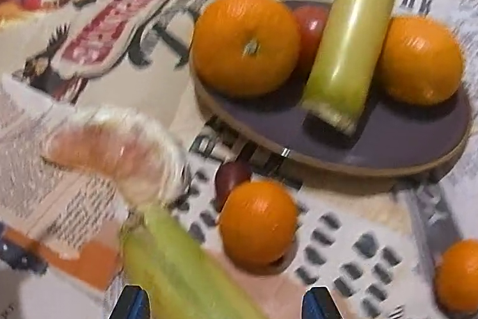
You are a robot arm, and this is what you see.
> With the gripper opened to 2.6 centimeters, will the peeled pomelo wedge fit between the fingers? Reply YES or NO.
NO
> What's the z-distance of the red fruit near column 310, row 18 from the camera (cm)? Roughly is fine.
approx. 23 centimeters
